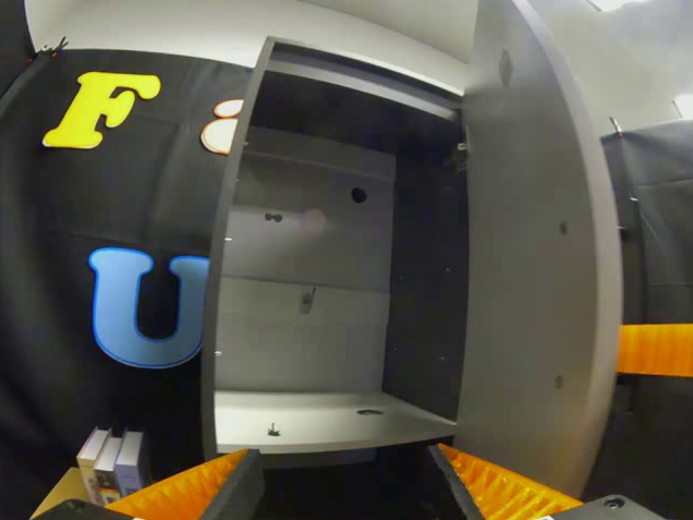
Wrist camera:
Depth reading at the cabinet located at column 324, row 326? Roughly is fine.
28 in.
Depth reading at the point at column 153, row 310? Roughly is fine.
27 in.
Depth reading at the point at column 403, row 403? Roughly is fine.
24 in.
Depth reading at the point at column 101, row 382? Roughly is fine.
24 in.
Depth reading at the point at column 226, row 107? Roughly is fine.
35 in.
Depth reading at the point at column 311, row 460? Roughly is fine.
24 in.
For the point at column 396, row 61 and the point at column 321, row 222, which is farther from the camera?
The point at column 396, row 61.
